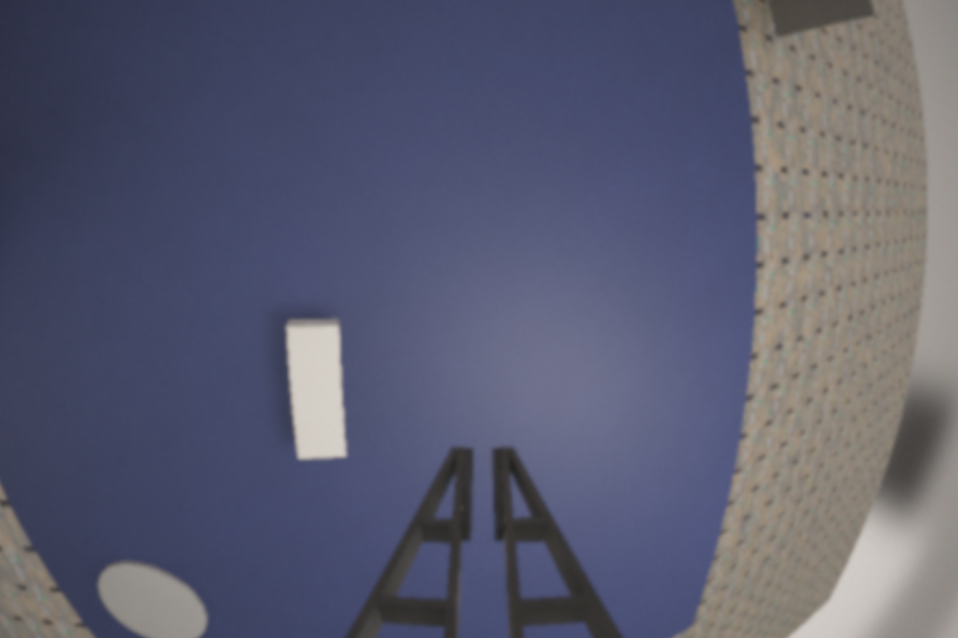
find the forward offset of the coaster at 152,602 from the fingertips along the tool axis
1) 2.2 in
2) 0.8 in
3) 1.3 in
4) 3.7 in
1
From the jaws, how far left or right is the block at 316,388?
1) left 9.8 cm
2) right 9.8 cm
1
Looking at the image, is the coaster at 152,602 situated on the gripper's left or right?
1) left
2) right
1
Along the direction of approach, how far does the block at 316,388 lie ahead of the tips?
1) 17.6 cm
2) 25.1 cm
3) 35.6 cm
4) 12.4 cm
4
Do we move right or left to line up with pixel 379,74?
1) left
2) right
1
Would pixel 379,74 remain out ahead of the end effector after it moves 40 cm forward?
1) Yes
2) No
2
